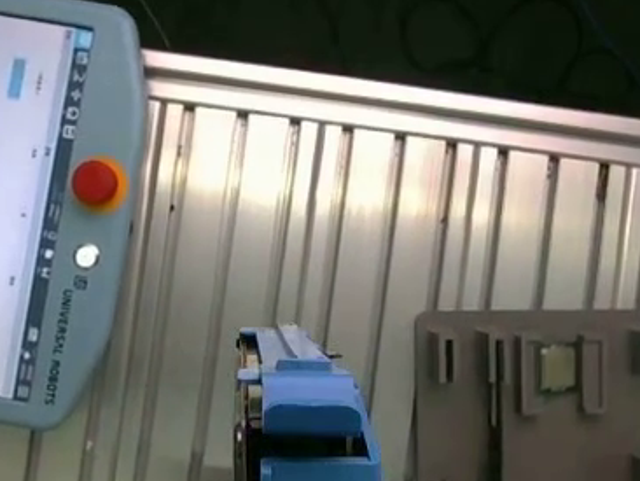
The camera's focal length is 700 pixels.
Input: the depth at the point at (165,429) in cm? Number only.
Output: 50.2
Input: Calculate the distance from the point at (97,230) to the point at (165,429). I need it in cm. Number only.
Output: 15.7
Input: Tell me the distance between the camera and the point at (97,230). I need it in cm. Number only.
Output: 46.0
